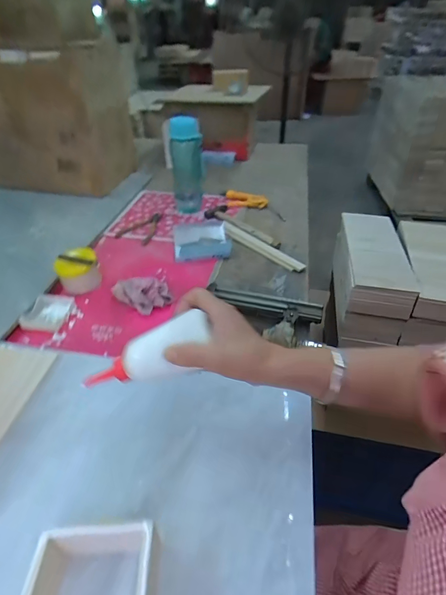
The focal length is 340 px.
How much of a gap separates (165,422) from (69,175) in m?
0.866

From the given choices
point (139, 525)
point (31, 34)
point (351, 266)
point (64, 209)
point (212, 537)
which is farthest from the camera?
point (31, 34)

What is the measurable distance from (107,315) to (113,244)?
25.1cm

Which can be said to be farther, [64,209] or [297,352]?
[64,209]

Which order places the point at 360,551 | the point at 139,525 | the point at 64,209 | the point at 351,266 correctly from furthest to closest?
1. the point at 64,209
2. the point at 351,266
3. the point at 360,551
4. the point at 139,525

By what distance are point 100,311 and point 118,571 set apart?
42.9 centimetres

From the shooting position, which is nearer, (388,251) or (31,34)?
(388,251)

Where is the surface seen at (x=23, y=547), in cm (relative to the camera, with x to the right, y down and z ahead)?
(-20.3, 25.4, 35.0)

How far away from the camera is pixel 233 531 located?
1.193 ft

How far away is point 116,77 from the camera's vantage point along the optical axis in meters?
1.093

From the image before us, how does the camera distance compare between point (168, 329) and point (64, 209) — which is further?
point (64, 209)

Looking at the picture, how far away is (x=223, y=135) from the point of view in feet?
4.192

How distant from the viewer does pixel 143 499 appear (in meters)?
0.385

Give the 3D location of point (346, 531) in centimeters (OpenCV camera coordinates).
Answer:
(16.1, 30.5, 45.0)

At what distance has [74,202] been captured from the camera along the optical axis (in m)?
1.003

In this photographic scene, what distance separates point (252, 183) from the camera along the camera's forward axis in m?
1.313

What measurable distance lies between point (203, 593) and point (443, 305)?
0.501 meters

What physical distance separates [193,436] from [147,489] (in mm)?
79

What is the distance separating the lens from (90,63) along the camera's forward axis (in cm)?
102.5

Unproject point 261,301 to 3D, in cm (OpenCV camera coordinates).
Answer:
(6.9, 0.8, 61.5)

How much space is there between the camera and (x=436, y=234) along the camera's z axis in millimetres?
704

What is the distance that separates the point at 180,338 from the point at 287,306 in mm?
289

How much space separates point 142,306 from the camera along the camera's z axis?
25.29 inches
